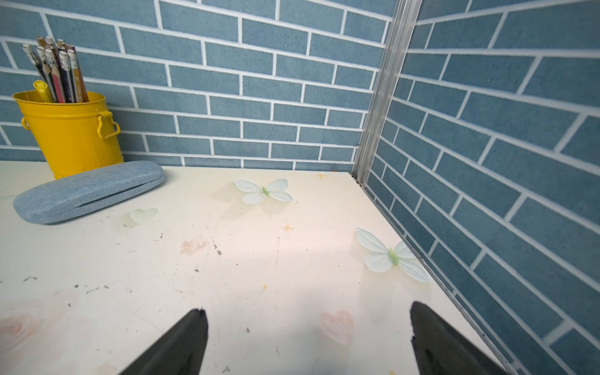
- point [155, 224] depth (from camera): 30cm.
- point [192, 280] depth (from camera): 24cm.
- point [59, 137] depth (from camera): 30cm.
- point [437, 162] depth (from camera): 36cm.
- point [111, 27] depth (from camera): 34cm.
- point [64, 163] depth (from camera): 32cm.
